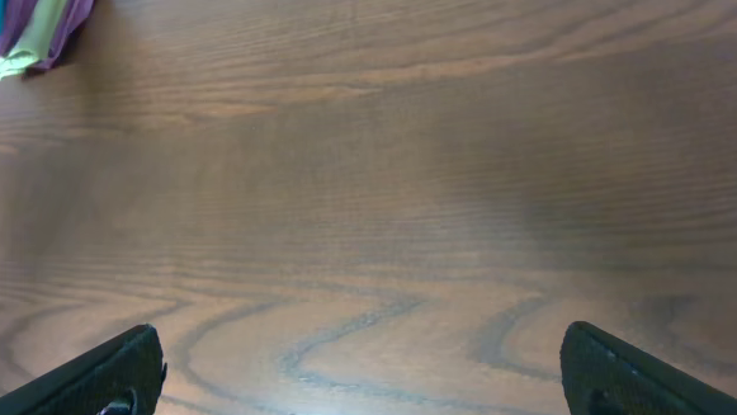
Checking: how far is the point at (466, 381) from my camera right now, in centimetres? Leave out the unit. 26.2
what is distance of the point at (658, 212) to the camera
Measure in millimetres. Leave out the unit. 264
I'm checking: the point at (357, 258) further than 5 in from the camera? Yes
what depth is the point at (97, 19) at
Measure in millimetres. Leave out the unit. 525
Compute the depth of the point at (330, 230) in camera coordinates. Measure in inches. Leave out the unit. 12.8
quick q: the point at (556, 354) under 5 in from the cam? No
